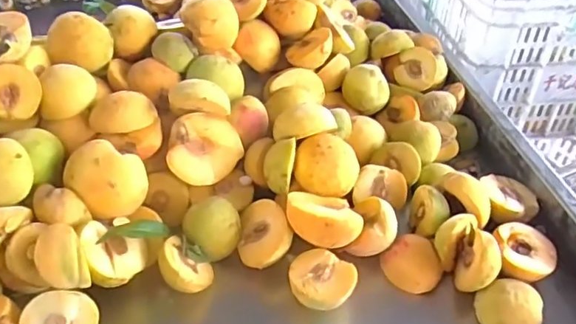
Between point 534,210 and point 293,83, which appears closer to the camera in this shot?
point 534,210

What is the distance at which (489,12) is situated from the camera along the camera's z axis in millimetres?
805

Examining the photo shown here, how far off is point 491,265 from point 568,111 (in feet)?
1.812

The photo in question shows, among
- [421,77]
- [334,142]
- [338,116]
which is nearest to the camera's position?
[334,142]

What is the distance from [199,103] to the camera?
0.582 m

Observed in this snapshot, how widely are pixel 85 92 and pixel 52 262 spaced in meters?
0.205

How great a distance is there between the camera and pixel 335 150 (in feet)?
1.951

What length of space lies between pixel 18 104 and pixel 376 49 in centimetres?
49.0

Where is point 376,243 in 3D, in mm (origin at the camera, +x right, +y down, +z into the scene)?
(90, 83, 546)

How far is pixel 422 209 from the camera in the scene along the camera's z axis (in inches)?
23.36

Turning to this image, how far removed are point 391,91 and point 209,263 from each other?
364 millimetres

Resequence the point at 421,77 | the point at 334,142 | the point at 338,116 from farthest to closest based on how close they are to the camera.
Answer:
the point at 421,77, the point at 338,116, the point at 334,142

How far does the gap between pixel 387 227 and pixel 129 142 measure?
28.5 centimetres

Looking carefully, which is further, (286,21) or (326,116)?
(286,21)

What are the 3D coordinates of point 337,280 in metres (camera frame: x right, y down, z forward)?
(0.048, 0.115, 0.519)

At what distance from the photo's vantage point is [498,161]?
2.308ft

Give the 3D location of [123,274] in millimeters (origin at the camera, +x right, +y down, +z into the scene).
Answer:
(-158, 108, 513)

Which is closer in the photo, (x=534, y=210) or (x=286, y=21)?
(x=534, y=210)

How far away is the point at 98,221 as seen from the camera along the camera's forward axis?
53.7 centimetres

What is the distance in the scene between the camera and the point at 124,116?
0.572 meters

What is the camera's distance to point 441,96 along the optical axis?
731mm

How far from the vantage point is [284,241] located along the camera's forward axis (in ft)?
1.794

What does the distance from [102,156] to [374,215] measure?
282mm
